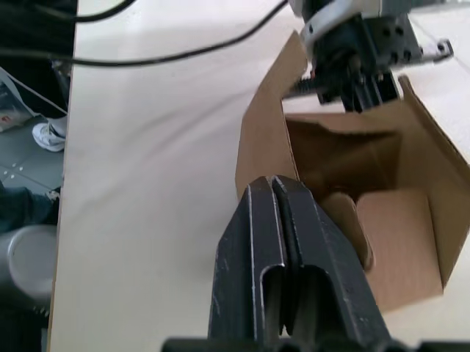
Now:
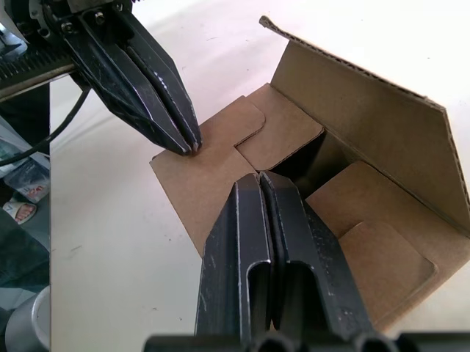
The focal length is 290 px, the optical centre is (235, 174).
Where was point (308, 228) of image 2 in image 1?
on the gripper
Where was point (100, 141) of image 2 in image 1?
[116, 102]
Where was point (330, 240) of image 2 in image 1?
on the gripper
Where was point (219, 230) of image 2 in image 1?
on the gripper
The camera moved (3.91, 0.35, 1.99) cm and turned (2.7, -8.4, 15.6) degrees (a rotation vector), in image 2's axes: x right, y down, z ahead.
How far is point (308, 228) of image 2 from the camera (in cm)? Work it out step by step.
In image 1: it moves with the camera, so can't triangulate
Depth ≈ 6.8 cm
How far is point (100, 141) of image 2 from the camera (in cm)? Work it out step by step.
In image 1: (116, 102)
Lens distortion: small
Without the rotation = (116, 102) rotated by (-2.7, 8.4, -15.6) degrees = (151, 146)
Parallax in x = 151 - 100 = 51 px
Pixels from centre = 151 - 235 = -84 px
Depth = (focal length * move right - pixels from centre * move ahead) / parallax = (290 * 3.91 - (-84) * 1.99) / 51 = (1133.9 - (-167.16)) / 51 = 1301.06 / 51 = 25.5 cm
